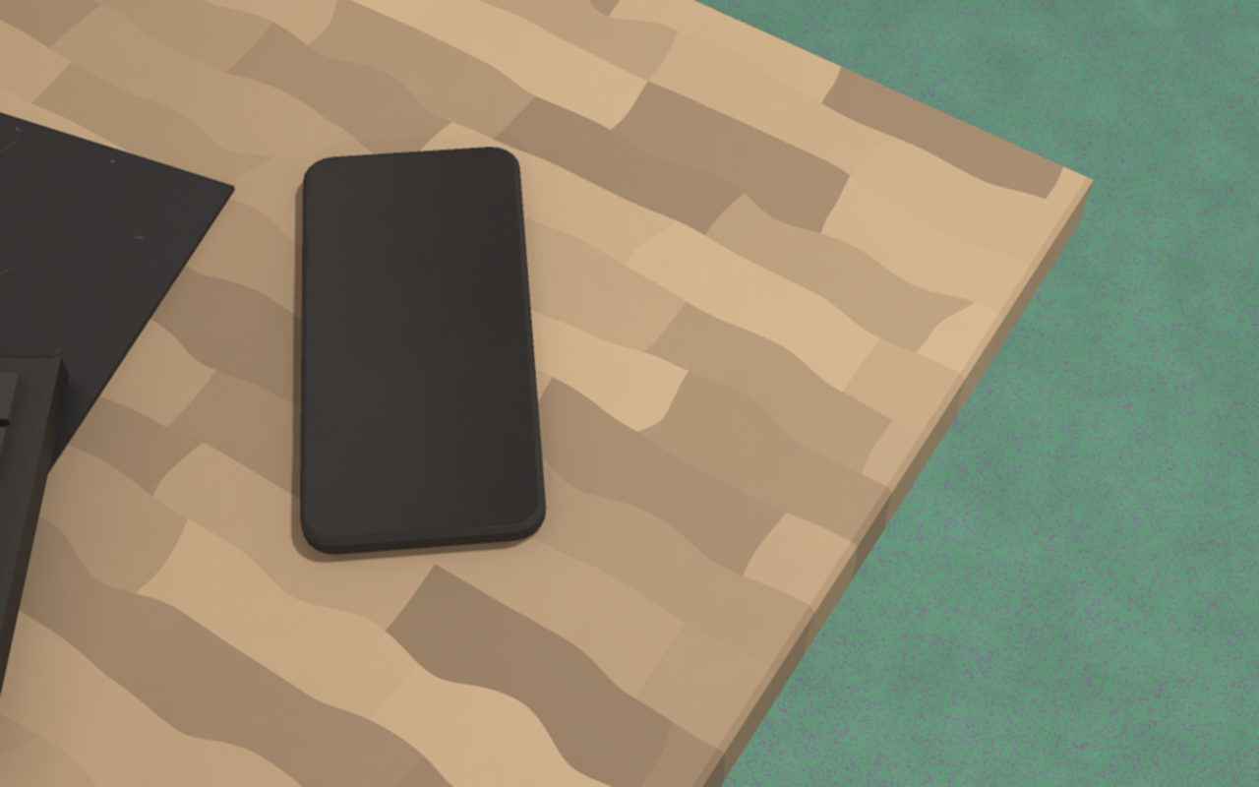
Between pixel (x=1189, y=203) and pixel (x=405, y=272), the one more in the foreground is pixel (x=405, y=272).
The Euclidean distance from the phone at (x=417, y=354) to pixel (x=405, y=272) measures 32 millimetres.
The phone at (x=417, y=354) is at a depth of 562 millimetres.
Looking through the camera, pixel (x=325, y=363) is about 560 millimetres away.
